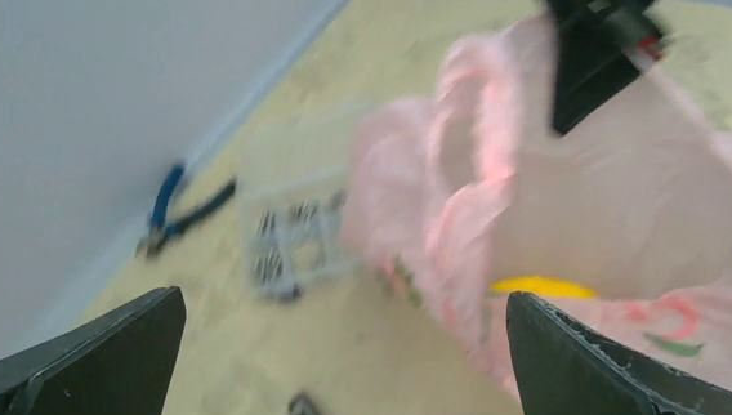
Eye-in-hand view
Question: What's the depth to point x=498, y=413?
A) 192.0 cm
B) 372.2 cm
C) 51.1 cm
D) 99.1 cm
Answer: C

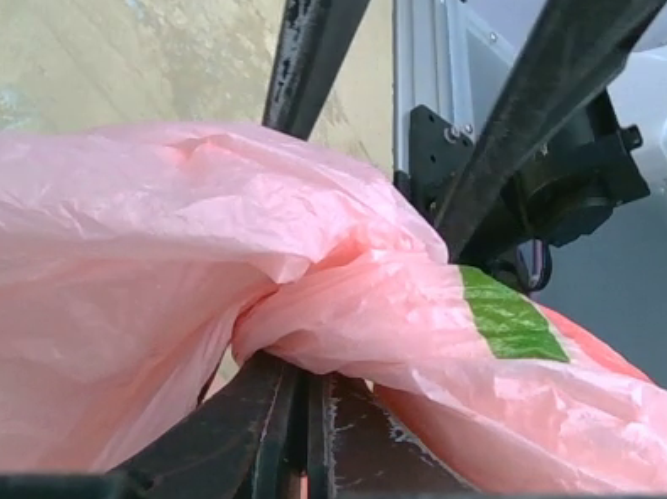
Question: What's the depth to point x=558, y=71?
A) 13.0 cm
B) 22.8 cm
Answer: A

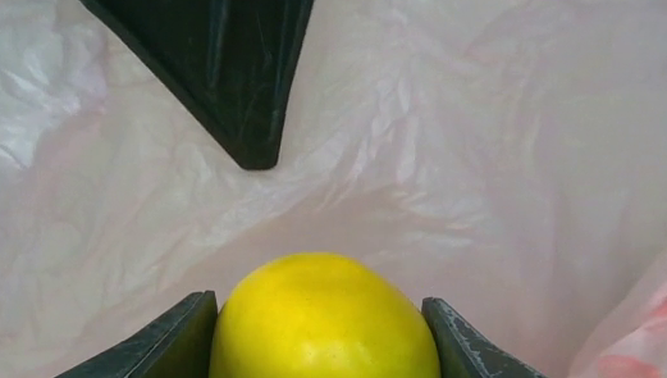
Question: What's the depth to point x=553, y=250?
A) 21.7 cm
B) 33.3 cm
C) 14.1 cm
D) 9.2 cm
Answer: A

